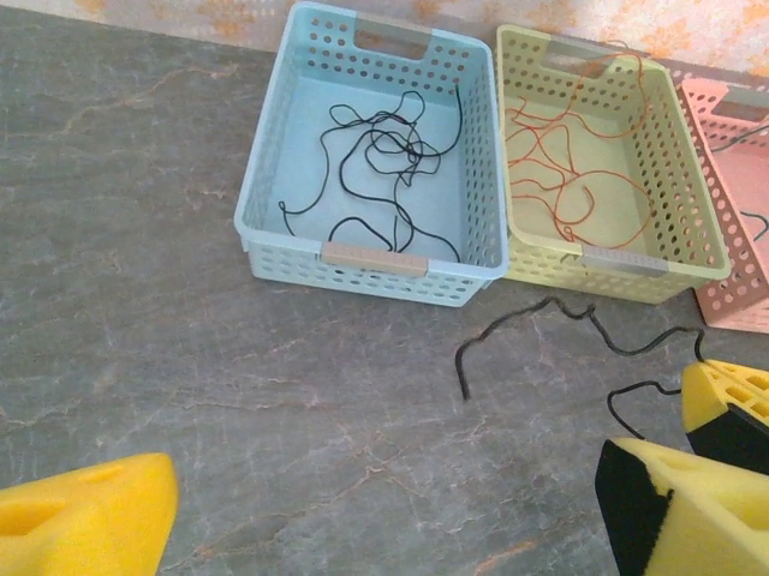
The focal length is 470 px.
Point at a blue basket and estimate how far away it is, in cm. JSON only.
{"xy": [325, 66], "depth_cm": 52.3}
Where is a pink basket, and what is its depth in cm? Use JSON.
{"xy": [716, 107], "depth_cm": 56.7}
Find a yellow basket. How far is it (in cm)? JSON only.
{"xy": [668, 245], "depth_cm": 48.1}
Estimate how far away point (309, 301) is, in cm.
41.2
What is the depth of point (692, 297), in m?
0.497
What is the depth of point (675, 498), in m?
0.070
